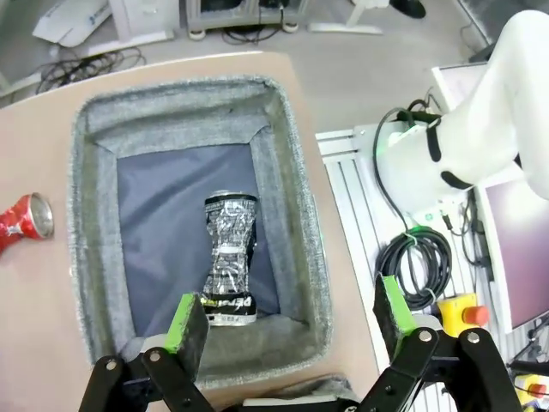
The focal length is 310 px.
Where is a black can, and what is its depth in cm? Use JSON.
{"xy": [230, 269], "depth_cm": 29.3}
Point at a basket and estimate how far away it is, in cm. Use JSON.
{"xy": [293, 162], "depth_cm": 29.8}
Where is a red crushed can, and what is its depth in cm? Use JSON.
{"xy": [21, 224], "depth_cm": 25.4}
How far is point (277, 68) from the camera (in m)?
0.410
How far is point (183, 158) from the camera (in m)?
0.348
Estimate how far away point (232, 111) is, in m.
0.343
